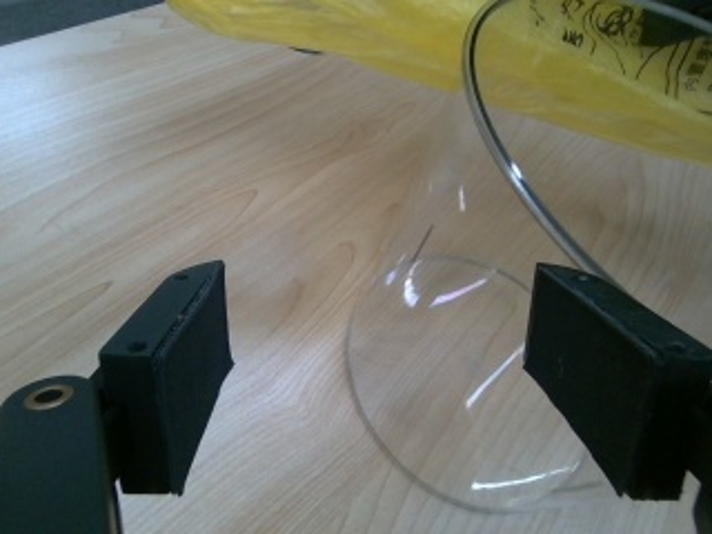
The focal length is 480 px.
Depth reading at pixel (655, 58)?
Pixel (655, 58) has a depth from the camera of 246 mm.

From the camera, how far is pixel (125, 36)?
Pixel (125, 36) lies at roughly 336 mm from the camera.

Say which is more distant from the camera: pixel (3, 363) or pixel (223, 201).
Looking at pixel (3, 363) and pixel (223, 201), the one further back is pixel (223, 201).

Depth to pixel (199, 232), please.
By my estimate, pixel (199, 232) is 262 mm from the camera.

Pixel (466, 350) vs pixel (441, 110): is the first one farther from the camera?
no

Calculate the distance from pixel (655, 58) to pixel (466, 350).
The Euclidean distance from pixel (655, 58) to pixel (466, 350) measures 176 mm.

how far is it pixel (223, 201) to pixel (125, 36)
The 3D distance between pixel (223, 201) and pixel (125, 36) comes to 164 mm.

